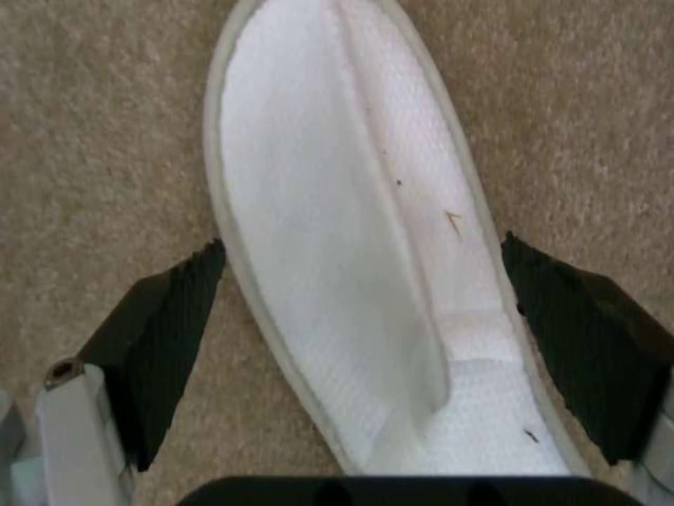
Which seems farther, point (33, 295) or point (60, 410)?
point (33, 295)

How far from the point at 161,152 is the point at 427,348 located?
143 mm

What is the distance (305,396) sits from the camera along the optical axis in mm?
166

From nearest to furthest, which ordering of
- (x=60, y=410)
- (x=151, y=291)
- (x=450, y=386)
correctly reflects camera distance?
(x=60, y=410), (x=151, y=291), (x=450, y=386)

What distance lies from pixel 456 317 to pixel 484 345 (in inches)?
0.64

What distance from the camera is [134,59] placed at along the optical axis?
16.2cm

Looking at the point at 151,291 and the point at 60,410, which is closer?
the point at 60,410

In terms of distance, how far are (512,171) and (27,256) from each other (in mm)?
235

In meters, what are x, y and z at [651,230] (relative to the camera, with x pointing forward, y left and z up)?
(0.174, -0.160, 0.010)

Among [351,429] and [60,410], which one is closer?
[60,410]

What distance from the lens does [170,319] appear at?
0.293 feet

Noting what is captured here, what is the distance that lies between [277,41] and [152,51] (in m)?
0.062

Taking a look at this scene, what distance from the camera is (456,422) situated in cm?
15.6

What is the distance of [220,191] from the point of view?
0.164 m

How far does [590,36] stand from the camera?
0.172 meters

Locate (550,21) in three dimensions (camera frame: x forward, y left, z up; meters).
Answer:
(0.171, -0.107, 0.088)

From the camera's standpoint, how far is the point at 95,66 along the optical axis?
0.528 ft

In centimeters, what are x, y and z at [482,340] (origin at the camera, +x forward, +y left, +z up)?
(15.9, -6.7, -3.0)

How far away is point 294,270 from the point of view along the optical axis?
162 millimetres

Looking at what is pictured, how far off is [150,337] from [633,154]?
0.729 feet

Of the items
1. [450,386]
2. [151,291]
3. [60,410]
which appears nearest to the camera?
[60,410]

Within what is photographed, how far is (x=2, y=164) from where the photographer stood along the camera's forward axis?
157 millimetres

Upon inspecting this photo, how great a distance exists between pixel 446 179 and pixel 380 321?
0.059m
